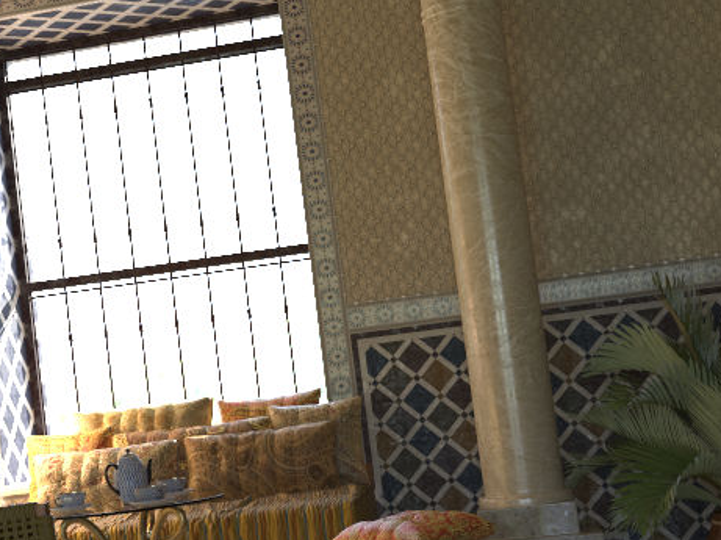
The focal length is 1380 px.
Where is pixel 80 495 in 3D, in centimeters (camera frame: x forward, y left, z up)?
(786, 162, -130)

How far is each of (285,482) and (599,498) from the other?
7.99 feet

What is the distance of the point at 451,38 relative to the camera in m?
10.2

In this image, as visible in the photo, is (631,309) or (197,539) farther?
(631,309)

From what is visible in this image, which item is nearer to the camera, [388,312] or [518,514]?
[518,514]

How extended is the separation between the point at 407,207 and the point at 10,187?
3834mm

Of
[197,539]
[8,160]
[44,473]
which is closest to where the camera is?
[197,539]

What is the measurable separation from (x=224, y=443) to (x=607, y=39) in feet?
14.1

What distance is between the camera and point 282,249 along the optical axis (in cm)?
1210

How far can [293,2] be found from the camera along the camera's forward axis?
11.3 meters

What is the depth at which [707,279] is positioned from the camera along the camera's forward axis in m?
10.7

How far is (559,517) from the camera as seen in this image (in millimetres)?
9744

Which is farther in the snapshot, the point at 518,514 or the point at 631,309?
the point at 631,309

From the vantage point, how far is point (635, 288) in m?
10.8

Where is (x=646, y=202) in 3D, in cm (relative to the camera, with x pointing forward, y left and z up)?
(1083, -218, 51)

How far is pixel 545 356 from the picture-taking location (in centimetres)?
1009

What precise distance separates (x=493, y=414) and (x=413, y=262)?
160cm

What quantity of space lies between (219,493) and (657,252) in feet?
14.6

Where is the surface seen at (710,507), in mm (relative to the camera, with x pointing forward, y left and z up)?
(10588, -2624, -1792)

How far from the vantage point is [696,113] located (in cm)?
1082

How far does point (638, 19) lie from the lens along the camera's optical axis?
1094cm

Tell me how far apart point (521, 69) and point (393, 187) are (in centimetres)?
134

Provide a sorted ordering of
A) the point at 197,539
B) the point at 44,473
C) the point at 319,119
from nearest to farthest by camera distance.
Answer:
the point at 197,539 < the point at 44,473 < the point at 319,119
